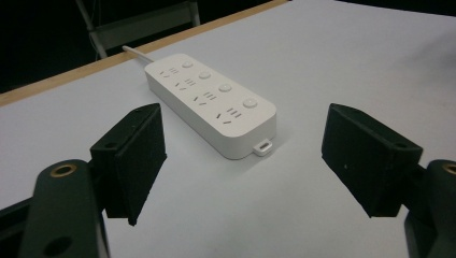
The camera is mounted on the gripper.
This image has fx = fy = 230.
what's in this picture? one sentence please a white power strip lies on a pale table, with the dark jaws of a gripper on either side of the view.
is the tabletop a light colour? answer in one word yes
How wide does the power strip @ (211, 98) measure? 7.5 cm
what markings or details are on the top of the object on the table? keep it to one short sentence it has groups of dark slots and a row of round buttons.
